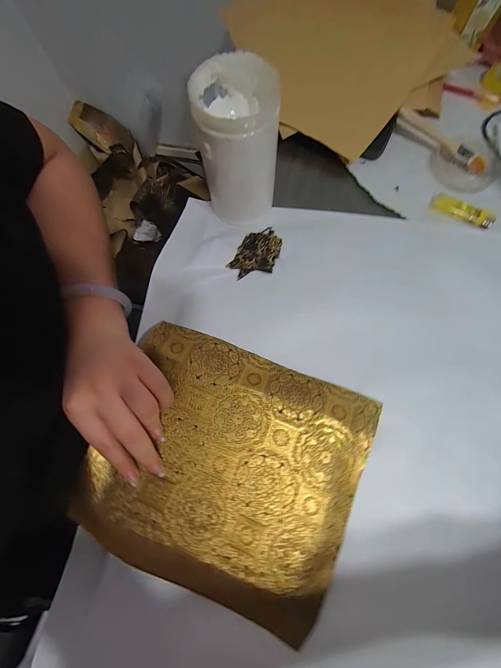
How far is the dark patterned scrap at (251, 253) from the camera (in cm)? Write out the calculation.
Edges: (271, 228), (238, 279)
Actual size ≈ 7.8 cm
Apparent size = √((271 - 238)² + (279 - 228)²) = 61 px
Focal length ≈ 270 px
Depth = focal length · actual size / apparent size = 270 · 7.8 / 61 = 34.5 cm
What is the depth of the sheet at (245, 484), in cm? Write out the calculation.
Edges: (88, 449), (341, 546)
Actual size ≈ 27.7 cm
Apparent size = √((341 - 88)² + (546 - 449)²) = 271 px
Depth = focal length · actual size / apparent size = 270 · 27.7 / 271 = 27.6 cm
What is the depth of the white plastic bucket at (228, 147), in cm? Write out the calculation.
Edges: (227, 52), (254, 221)
Actual size ≈ 19.3 cm
Apparent size = √((254 - 227)² + (221 - 52)²) = 171 px
Depth = focal length · actual size / apparent size = 270 · 19.3 / 171 = 30.5 cm
